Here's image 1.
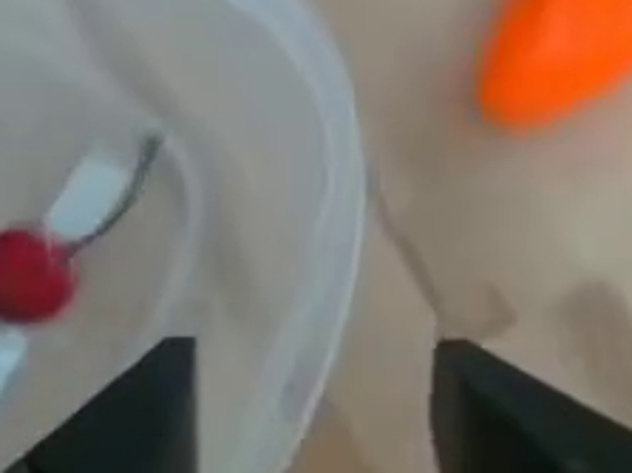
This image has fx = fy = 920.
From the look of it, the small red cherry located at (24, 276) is 8.2 inches from the camera.
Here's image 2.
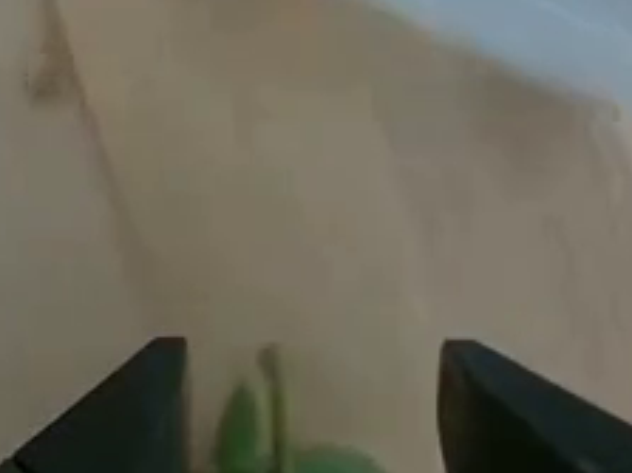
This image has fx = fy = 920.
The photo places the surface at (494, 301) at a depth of 6.3 inches.
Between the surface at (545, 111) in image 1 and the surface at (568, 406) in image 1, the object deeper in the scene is the surface at (545, 111) in image 1.
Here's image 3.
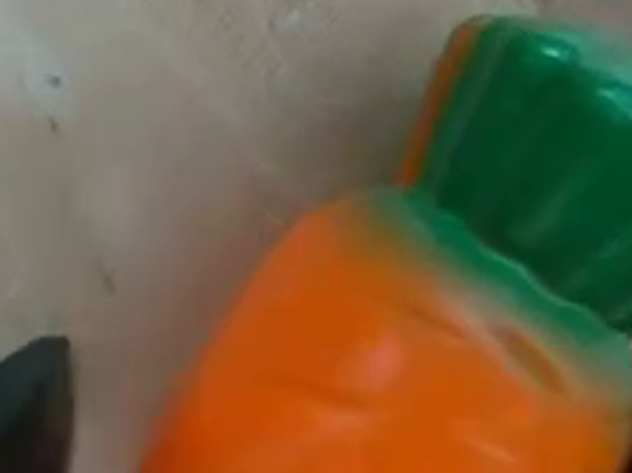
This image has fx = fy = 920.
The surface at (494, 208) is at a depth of 3.0 inches.
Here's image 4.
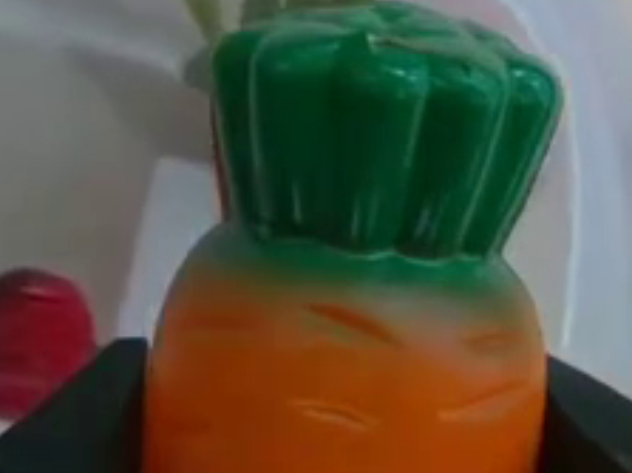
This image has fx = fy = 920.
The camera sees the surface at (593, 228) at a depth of 7.1 inches.
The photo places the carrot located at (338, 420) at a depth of 3.0 inches.
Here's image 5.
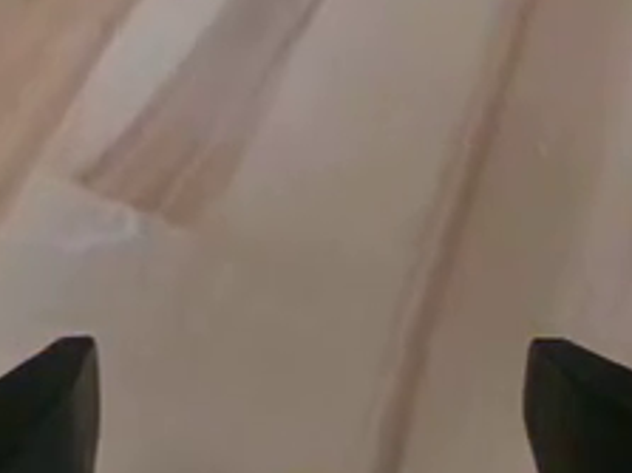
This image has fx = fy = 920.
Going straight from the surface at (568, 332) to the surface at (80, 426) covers 6.3 inches.
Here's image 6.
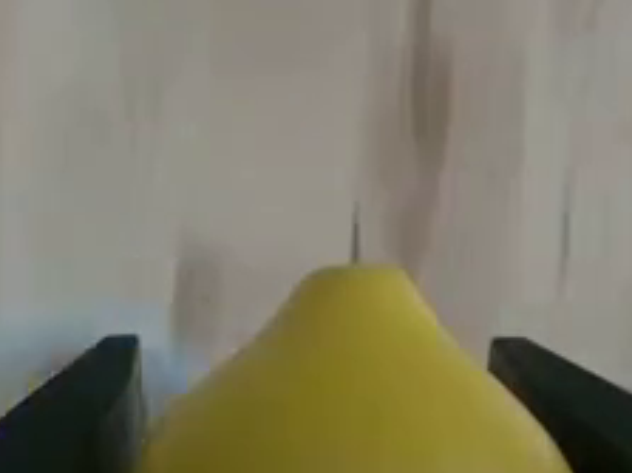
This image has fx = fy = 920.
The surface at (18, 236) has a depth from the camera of 9.2 inches.
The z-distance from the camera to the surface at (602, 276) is 9.9 inches.
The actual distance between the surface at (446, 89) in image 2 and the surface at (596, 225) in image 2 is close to 1.5 inches.
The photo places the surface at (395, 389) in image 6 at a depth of 3.1 inches.
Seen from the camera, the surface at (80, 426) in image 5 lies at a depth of 3.7 inches.
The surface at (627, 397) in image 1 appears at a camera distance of 9.4 inches.
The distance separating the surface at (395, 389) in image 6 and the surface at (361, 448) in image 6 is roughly 0.3 inches.
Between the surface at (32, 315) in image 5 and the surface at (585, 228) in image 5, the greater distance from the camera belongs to the surface at (585, 228) in image 5.
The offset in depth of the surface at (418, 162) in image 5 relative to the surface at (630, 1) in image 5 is -1.7 inches.
